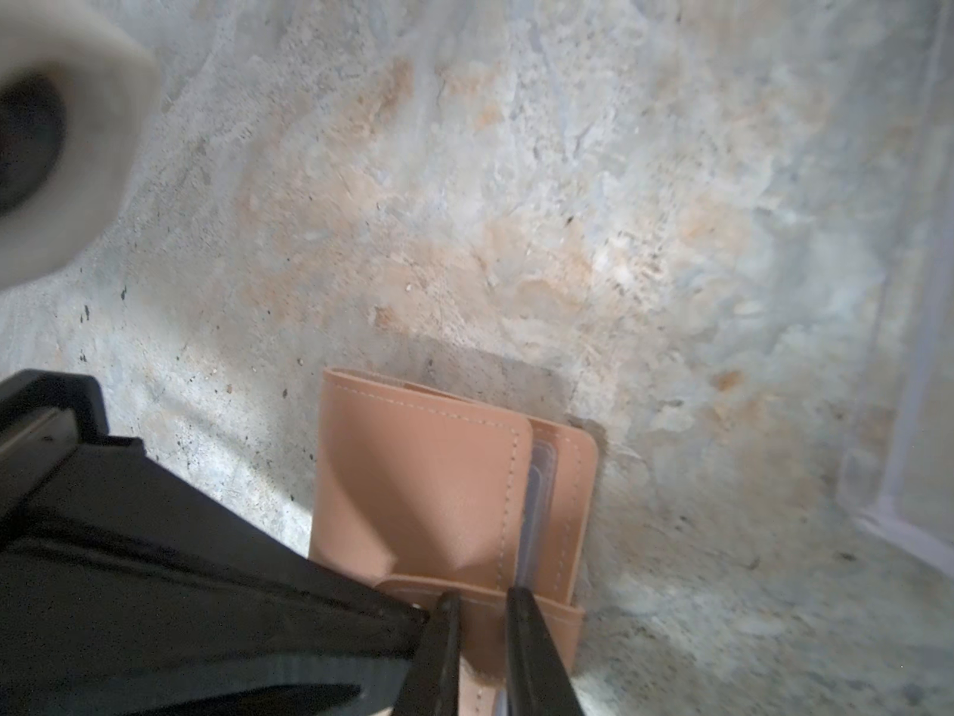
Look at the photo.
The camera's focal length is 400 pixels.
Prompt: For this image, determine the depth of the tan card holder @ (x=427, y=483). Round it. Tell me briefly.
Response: 5 inches.

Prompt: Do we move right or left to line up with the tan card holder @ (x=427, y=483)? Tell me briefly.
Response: For the tan card holder @ (x=427, y=483), it's left.

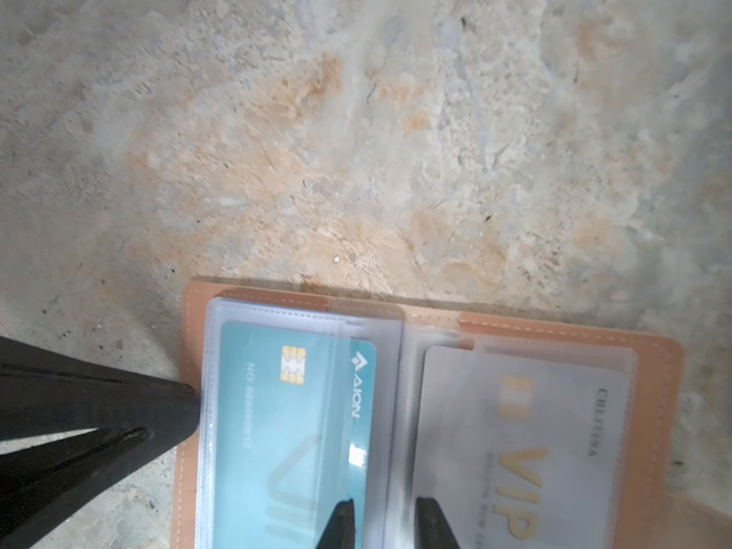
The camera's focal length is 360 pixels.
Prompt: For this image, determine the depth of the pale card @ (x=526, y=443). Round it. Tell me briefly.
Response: 4 inches.

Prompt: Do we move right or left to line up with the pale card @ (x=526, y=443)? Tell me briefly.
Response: For the pale card @ (x=526, y=443), it's right.

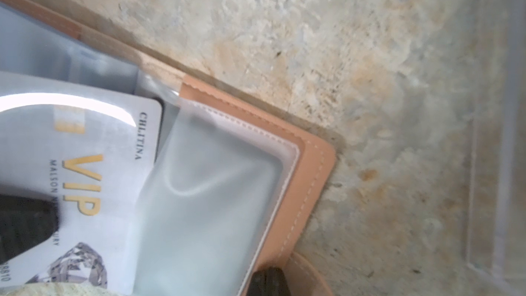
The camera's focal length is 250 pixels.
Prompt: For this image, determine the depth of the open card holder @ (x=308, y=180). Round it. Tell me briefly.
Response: 4 inches.

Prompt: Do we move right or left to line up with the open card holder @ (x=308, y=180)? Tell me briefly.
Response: For the open card holder @ (x=308, y=180), it's right.

